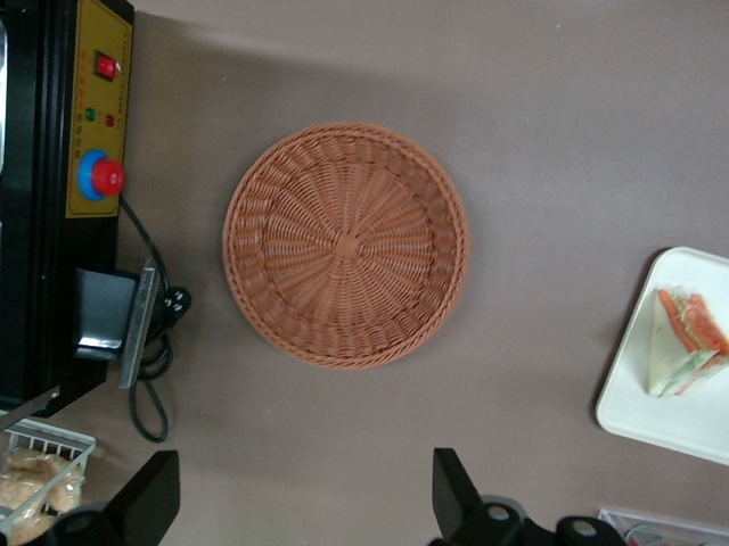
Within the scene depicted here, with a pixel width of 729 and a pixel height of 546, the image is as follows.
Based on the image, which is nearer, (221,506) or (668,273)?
(668,273)

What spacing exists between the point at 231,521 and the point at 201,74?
24.34 inches

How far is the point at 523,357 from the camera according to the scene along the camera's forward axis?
595 mm

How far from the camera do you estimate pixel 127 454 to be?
631 mm

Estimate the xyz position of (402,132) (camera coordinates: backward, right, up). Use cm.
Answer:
(-55.2, 4.4, 18.3)

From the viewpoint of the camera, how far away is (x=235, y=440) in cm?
62.3

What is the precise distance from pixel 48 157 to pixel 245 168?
8.13 inches

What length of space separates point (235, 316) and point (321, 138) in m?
0.26

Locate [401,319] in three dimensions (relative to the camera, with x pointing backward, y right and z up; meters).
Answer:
(-0.567, 0.043, -0.052)

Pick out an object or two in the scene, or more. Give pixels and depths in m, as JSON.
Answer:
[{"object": "tray", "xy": [636, 412], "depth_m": 0.601}, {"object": "sandwich", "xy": [684, 341], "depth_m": 0.514}, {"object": "basket", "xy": [345, 245], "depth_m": 0.563}]

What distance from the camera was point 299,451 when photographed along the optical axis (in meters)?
0.62

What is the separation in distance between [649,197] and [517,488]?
0.43 metres

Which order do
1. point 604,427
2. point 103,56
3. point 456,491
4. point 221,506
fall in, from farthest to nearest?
point 221,506, point 604,427, point 103,56, point 456,491

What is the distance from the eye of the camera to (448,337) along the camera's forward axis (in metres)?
0.59

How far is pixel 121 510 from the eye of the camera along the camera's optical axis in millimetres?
107

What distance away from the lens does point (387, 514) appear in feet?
2.09

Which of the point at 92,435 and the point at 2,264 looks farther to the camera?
the point at 92,435

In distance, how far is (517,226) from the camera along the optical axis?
0.57 meters
